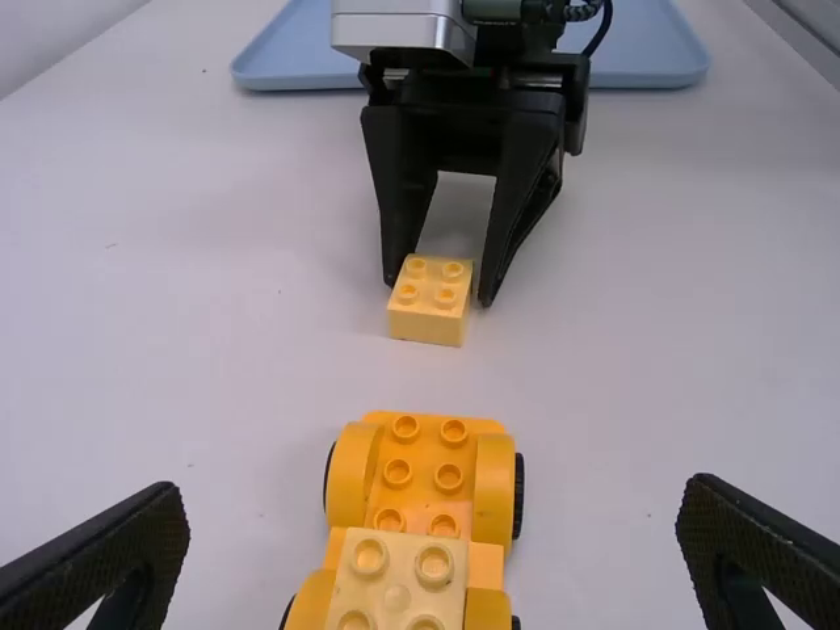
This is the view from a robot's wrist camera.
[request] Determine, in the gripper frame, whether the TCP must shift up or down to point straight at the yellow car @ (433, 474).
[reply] down
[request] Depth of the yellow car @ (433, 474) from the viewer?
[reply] 15.9 centimetres
